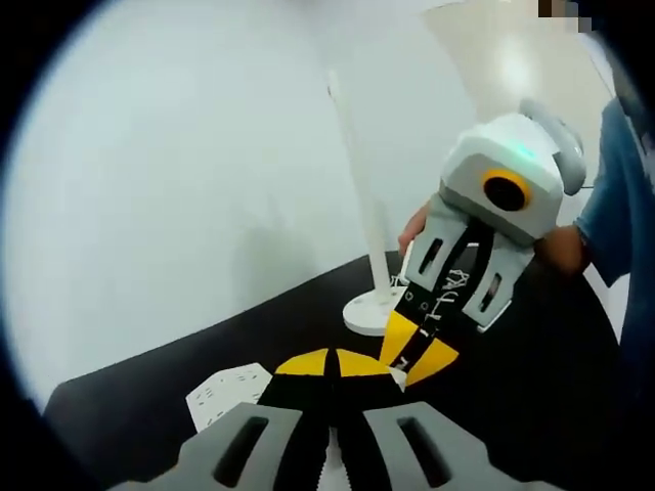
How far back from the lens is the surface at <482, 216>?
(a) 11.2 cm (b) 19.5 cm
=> a
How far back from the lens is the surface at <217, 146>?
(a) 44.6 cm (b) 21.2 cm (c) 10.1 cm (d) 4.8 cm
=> a
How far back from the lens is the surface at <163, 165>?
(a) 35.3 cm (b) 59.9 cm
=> a
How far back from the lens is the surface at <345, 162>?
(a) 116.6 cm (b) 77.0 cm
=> b
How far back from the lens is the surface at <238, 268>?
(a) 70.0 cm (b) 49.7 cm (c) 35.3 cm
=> b
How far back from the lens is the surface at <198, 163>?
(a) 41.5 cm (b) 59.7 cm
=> a
